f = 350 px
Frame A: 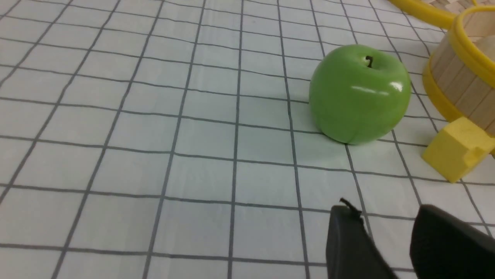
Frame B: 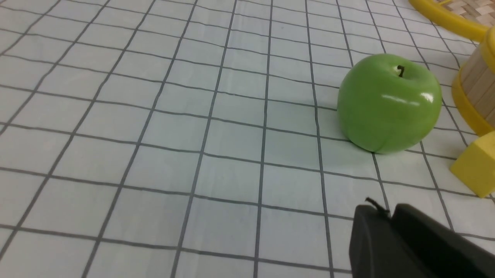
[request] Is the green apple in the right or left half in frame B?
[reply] Right.
